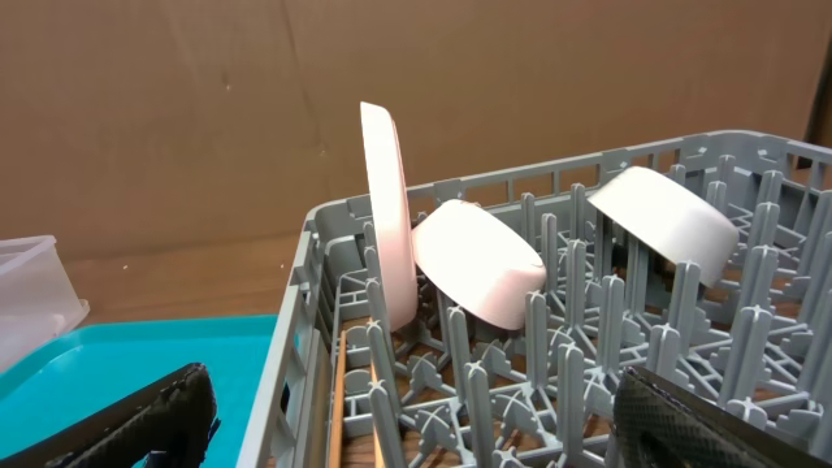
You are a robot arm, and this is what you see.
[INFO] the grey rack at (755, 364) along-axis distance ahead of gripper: 11.4cm
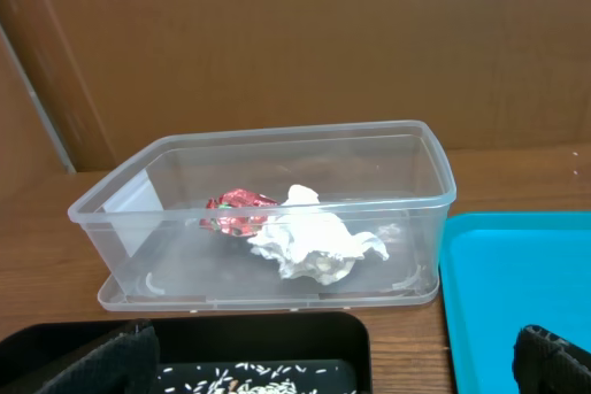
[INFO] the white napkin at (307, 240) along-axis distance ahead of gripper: 18.2cm
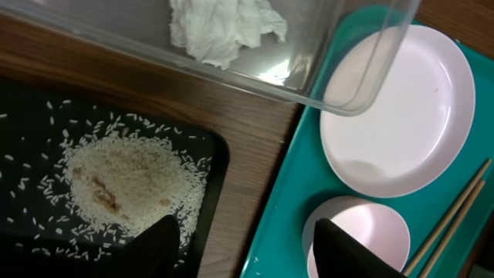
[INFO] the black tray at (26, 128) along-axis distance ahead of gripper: 13.5cm
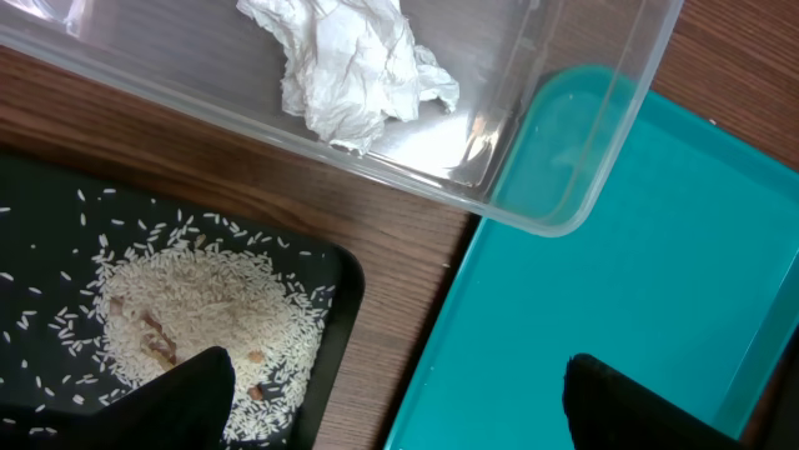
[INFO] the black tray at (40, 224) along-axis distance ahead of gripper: 13.3cm
